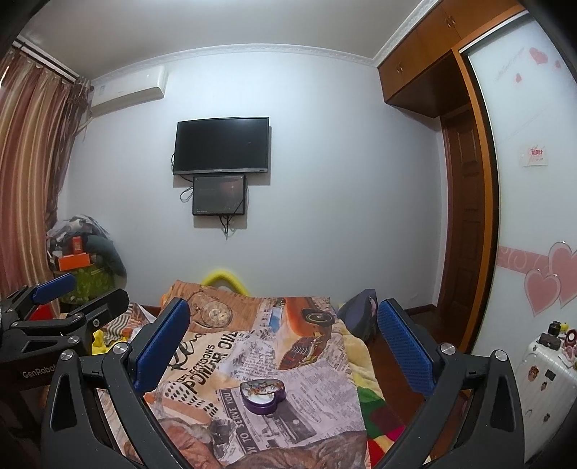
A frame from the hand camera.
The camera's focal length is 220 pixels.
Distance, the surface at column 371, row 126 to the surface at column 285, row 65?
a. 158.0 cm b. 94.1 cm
b
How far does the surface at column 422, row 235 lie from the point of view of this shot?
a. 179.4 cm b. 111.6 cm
a
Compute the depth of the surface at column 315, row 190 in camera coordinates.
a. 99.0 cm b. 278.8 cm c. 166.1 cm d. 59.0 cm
c
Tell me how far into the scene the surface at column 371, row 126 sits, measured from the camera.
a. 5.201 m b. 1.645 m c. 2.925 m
b
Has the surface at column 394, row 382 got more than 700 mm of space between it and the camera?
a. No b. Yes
b
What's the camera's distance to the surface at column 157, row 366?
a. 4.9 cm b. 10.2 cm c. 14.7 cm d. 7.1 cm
d
